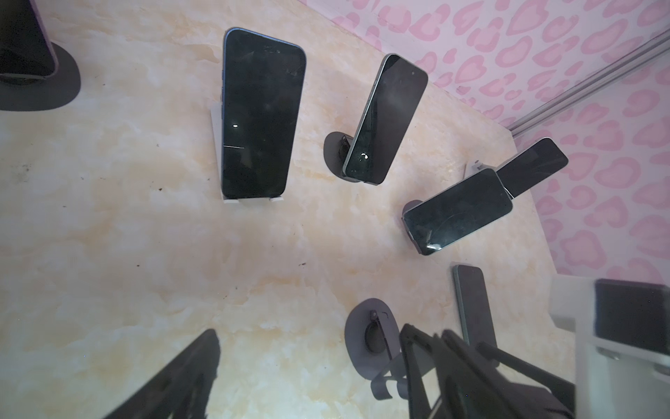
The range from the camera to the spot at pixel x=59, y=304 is 18.4 centimetres.
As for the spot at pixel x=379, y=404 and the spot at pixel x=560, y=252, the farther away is the spot at pixel x=560, y=252.
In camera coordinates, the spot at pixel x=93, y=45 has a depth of 25.8 centimetres.
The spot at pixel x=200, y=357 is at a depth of 7.8 centimetres.
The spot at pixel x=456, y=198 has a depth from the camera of 35.0 centimetres.
